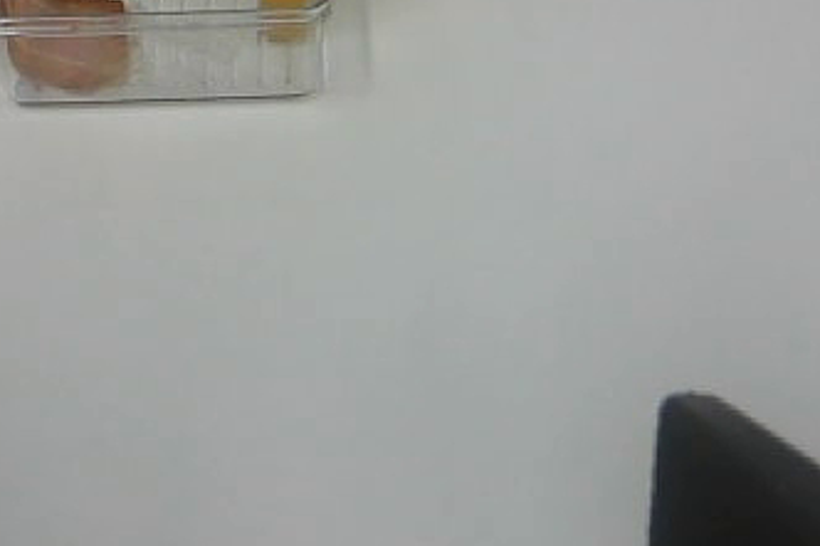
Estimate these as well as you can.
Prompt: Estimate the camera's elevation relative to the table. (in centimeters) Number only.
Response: 34.8

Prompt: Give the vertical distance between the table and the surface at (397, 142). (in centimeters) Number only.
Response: 0.0

